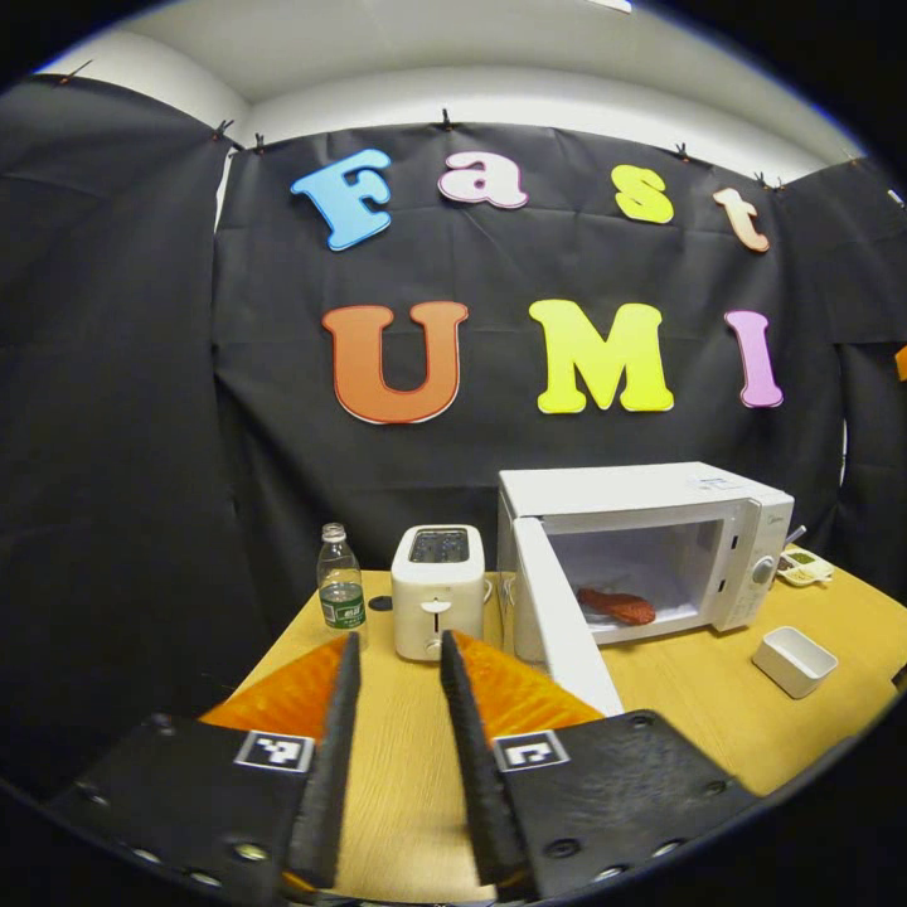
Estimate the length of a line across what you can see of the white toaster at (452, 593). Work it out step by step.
True size ≈ 11.6 cm
Edges: (391, 595), (486, 592)
Apparent size = √((486 − 391)² + (595 − 592)²) = 95 px
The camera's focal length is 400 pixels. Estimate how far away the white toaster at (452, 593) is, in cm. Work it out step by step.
Distance from the camera = focal length × true size ÷ apparent size = 400 × 11.6 ÷ 95 = 48.8 cm
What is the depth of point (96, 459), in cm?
56.2
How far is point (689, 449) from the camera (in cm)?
80.7
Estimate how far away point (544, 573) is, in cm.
28.7
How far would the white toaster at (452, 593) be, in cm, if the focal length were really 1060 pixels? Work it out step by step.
Distance from the camera = focal length × true size ÷ apparent size = 1060 × 11.6 ÷ 95 = 129.4 cm
